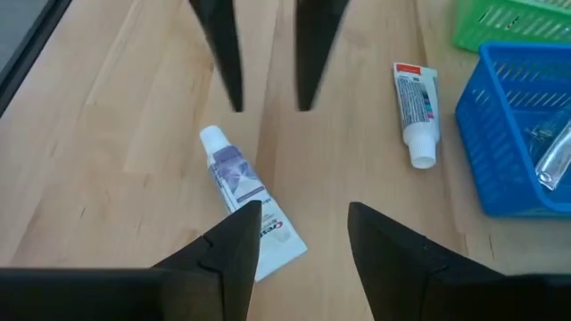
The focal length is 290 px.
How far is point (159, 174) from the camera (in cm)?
20.0
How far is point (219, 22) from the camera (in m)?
0.11
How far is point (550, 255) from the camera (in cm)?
18.5
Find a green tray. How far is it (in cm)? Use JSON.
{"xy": [528, 20], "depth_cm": 21.6}
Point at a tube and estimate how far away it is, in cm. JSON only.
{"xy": [415, 77], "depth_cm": 24.0}
